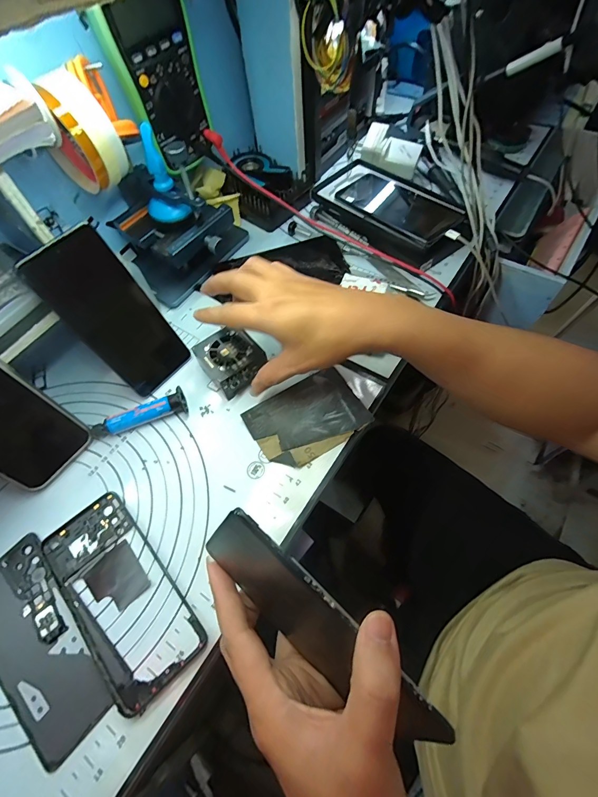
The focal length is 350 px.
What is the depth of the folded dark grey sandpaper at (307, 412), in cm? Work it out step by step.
Edges: (260, 449), (354, 394)
Real size parallel to the image plane ≈ 11.0 cm
Size in the image = √((354 - 260)² + (449 - 394)²) = 109 px
Depth = focal length · real size / size in the image = 350 · 11.0 / 109 = 35.3 cm
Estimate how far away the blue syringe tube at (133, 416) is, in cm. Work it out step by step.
Edges: (94, 438), (185, 397)
Real size parallel to the image plane ≈ 10.1 cm
Size in the image = √((185 - 94)² + (438 - 397)²) = 100 px
Depth = focal length · real size / size in the image = 350 · 10.1 / 100 = 35.4 cm
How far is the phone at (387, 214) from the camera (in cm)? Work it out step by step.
Edges: (320, 181), (458, 249)
Real size parallel to the image plane ≈ 20.5 cm
Size in the image = √((458 - 320)² + (249 - 181)²) = 154 px
Depth = focal length · real size / size in the image = 350 · 20.5 / 154 = 46.6 cm
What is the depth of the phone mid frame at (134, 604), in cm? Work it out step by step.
Edges: (80, 511), (167, 685)
Real size parallel to the image plane ≈ 15.9 cm
Size in the image = √((167 - 80)² + (685 - 511)²) = 195 px
Depth = focal length · real size / size in the image = 350 · 15.9 / 195 = 28.5 cm
